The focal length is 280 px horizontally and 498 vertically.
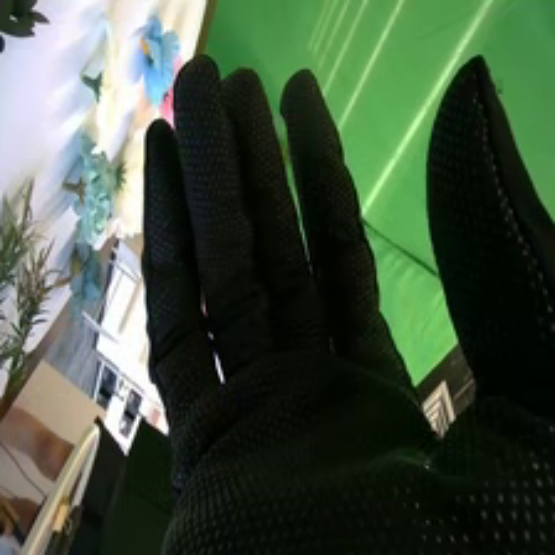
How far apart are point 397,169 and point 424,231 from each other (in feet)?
0.568

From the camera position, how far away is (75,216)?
24.6cm

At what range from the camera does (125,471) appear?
720 mm

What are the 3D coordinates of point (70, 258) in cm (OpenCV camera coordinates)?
(-19.6, -0.9, 26.0)

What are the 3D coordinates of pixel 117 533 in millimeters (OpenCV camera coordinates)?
(-392, 351, 669)

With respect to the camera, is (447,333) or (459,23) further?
(447,333)

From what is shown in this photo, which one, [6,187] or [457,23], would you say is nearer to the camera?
[6,187]

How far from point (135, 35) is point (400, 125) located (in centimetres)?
78.5

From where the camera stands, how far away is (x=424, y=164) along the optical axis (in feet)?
2.829

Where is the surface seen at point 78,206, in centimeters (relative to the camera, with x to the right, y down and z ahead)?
(-16.4, -3.1, 22.5)

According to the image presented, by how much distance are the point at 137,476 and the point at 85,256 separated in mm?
597

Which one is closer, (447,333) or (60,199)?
(60,199)

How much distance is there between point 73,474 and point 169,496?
0.223 m

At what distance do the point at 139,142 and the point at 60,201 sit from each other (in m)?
0.094

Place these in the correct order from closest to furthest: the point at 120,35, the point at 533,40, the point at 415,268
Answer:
1. the point at 120,35
2. the point at 533,40
3. the point at 415,268

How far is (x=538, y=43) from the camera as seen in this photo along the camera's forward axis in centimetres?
71.0

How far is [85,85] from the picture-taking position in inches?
7.60

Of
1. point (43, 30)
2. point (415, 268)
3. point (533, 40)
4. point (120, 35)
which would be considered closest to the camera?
point (43, 30)

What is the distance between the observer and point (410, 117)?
824 millimetres

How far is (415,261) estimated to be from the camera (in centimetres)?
100.8

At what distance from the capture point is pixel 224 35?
82.3 cm

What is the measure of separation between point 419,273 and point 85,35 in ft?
3.493

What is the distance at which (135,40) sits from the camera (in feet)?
0.771
